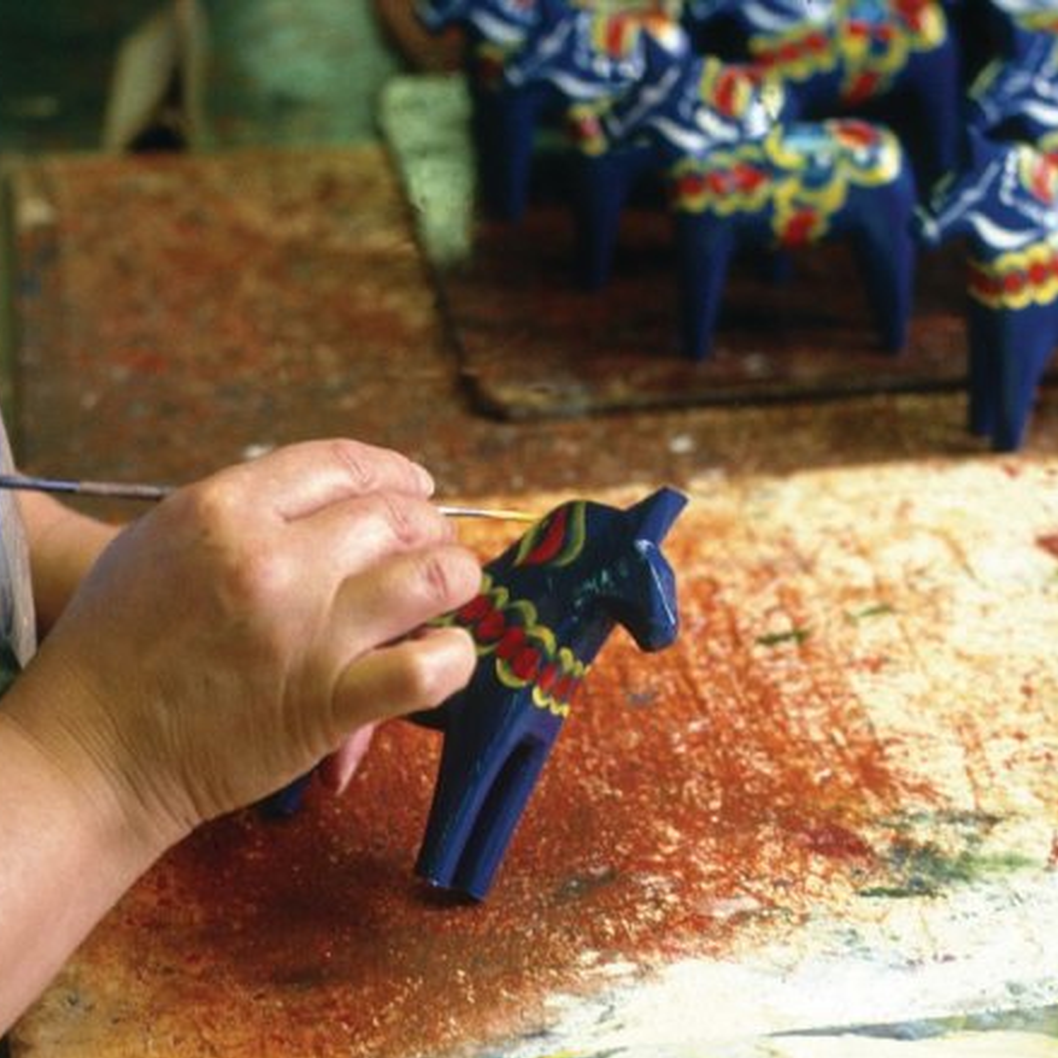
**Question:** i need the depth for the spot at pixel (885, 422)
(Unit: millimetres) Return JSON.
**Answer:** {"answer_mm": 1180}

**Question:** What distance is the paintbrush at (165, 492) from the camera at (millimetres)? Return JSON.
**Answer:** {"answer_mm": 889}

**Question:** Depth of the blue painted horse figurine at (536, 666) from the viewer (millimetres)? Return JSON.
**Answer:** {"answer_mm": 879}

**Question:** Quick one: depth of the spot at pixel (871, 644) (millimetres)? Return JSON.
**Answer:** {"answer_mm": 1003}

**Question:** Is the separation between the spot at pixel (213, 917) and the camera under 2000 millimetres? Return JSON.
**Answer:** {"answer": true}

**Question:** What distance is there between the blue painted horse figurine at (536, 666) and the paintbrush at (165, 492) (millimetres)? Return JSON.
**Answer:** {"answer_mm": 106}

